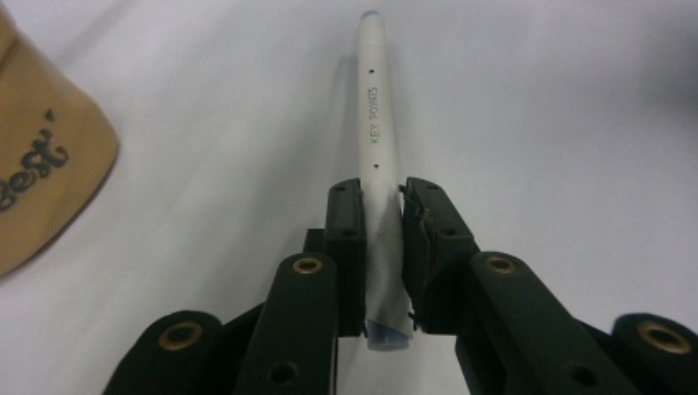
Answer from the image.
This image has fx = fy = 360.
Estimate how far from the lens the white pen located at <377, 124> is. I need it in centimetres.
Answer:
roughly 10.8 cm
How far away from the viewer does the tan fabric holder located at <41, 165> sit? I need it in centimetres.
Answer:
roughly 11.5 cm
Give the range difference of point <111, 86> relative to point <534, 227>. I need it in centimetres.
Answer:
roughly 2.6 cm
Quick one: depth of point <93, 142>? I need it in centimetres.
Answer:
roughly 13.4 cm
